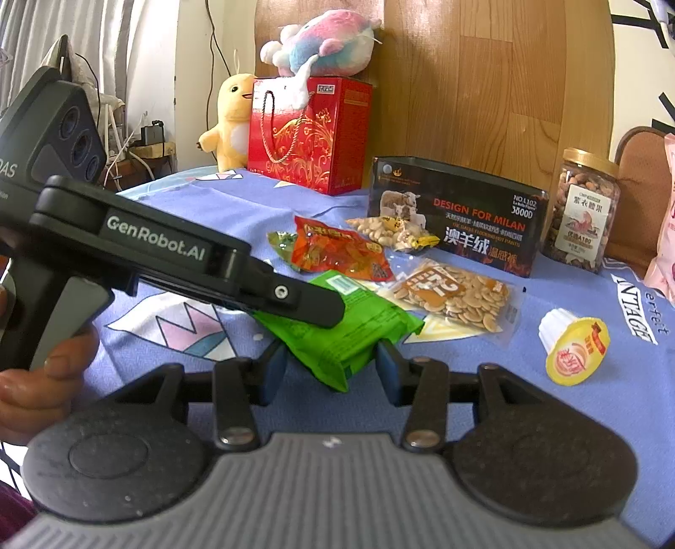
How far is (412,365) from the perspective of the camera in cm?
9.4

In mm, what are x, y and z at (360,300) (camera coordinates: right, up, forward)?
(16, -14, 158)

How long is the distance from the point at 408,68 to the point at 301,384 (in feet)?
1.710

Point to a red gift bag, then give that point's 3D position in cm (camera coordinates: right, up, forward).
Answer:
(308, 135), at (-3.4, 21.8, 47.1)

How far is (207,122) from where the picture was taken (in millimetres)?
735

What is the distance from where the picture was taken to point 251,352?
17.5 centimetres

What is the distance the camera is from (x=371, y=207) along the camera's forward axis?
360 millimetres

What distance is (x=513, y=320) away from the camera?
20.2cm

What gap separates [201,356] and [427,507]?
0.529 ft

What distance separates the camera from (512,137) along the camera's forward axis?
394 millimetres

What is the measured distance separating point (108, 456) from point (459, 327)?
8.12 inches

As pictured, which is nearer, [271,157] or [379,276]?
[379,276]

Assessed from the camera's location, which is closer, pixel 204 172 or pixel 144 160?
pixel 204 172

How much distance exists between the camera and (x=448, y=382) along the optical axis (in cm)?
7.8

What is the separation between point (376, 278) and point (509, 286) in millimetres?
116

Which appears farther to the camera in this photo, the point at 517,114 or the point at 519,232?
the point at 517,114

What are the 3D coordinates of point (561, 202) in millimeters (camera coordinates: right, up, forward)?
(296, 90, 315)

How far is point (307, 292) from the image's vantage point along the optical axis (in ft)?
0.434
